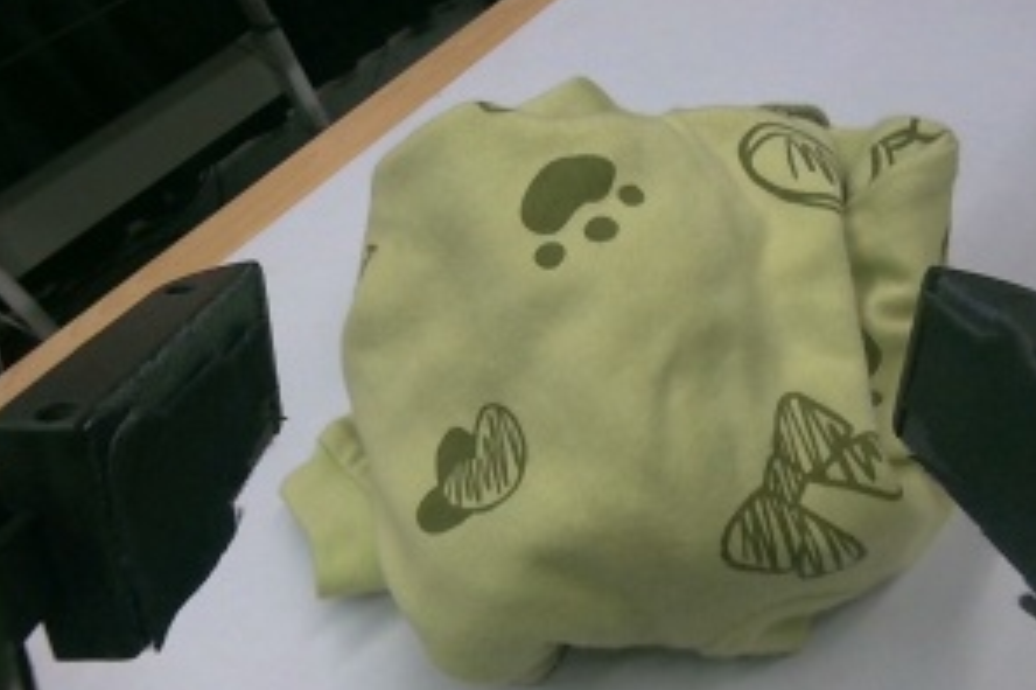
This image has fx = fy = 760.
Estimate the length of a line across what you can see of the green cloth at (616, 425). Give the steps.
Real size ≈ 12.4 cm
Opposite edges: (612, 645), (624, 109)
Size in the image = √((624 − 612)² + (645 − 109)²) = 536 px
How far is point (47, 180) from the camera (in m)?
1.53
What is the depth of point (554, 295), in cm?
16.3
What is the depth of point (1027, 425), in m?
0.08
